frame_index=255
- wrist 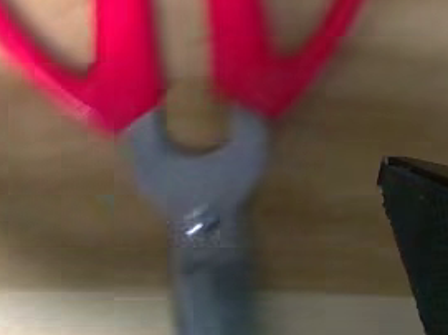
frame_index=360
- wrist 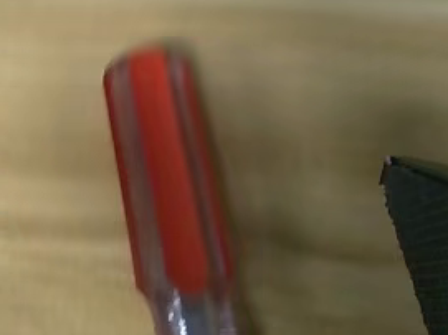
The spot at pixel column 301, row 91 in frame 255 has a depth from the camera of 12 centimeters.
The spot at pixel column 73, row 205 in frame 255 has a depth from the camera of 11 centimeters.
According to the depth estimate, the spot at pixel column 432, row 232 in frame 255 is 10 centimeters from the camera.
